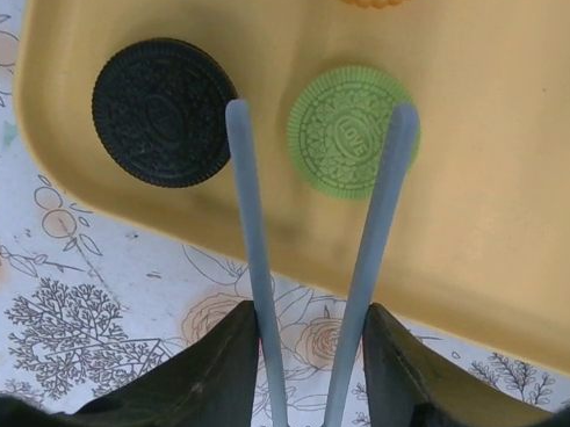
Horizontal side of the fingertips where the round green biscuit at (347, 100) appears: right
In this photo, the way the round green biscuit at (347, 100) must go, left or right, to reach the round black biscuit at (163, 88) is left.
